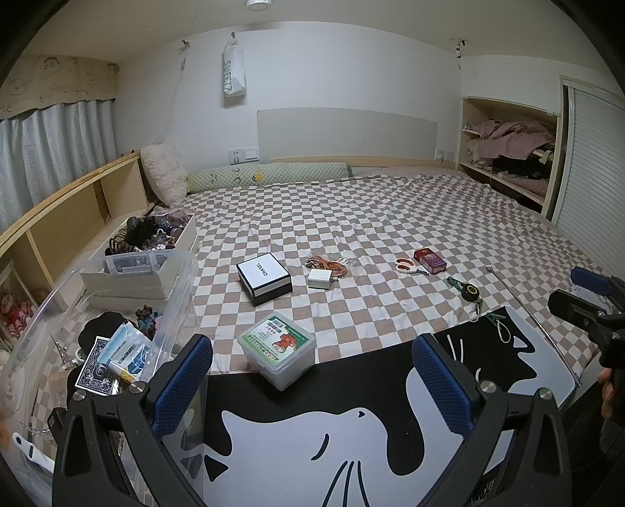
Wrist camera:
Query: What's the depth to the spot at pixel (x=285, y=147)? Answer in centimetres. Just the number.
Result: 119.4
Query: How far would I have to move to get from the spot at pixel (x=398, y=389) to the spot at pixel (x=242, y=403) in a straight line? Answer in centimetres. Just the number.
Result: 23.9
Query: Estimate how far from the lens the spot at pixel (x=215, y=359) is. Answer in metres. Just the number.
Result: 0.378
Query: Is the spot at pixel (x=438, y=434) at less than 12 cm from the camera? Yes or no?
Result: No
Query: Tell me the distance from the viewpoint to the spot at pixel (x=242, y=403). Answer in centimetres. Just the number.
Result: 30.8
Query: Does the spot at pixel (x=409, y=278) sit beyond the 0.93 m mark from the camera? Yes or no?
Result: No
